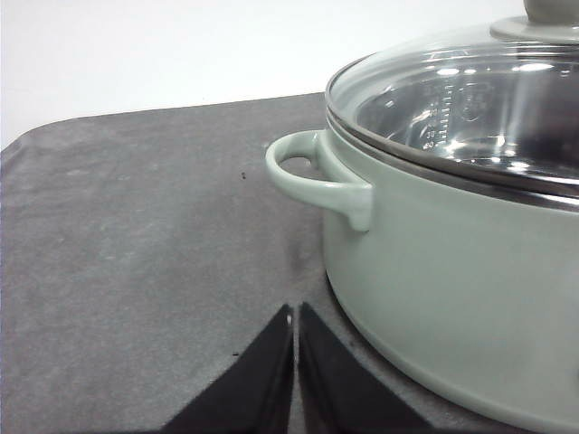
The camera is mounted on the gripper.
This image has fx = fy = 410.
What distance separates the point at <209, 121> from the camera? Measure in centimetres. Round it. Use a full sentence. The depth of the point at <209, 121> is 65cm.
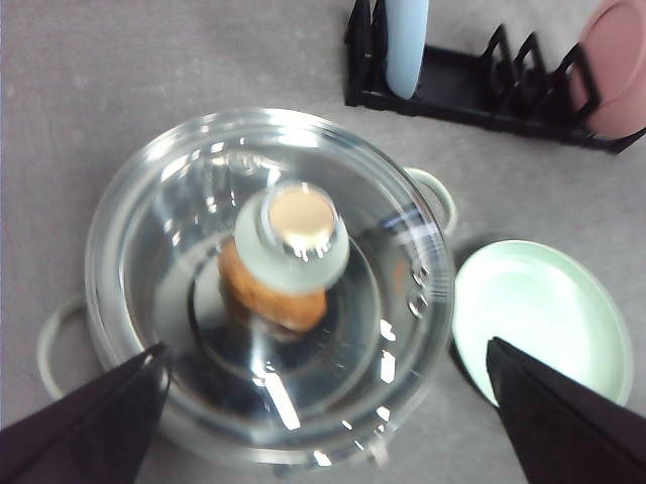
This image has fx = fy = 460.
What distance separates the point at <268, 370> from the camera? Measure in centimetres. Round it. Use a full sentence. The depth of the point at <268, 370> is 38cm.
